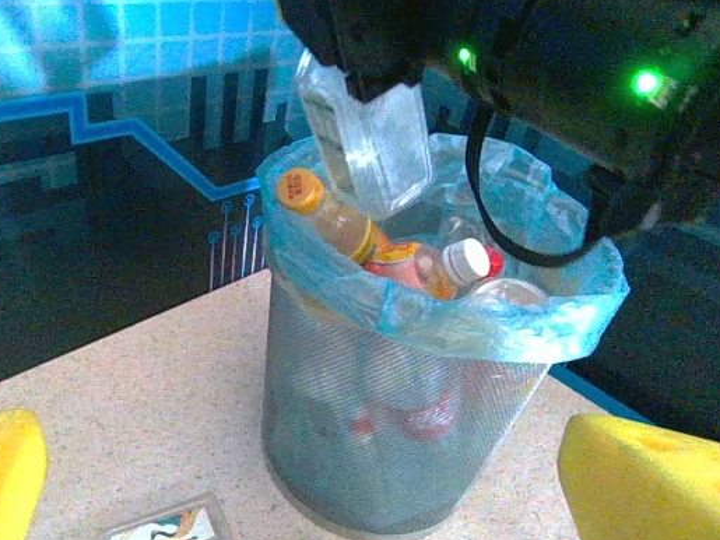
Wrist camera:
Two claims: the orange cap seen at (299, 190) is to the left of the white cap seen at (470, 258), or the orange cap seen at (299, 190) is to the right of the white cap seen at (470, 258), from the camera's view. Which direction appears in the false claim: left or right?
right
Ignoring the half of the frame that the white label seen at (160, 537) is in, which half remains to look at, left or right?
right
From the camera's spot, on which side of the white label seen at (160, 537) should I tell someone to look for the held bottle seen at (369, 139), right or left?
right
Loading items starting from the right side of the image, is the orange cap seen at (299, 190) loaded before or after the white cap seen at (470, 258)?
after
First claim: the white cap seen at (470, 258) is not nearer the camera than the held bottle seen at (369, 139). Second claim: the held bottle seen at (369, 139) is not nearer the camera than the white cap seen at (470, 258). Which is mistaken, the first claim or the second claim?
the second claim
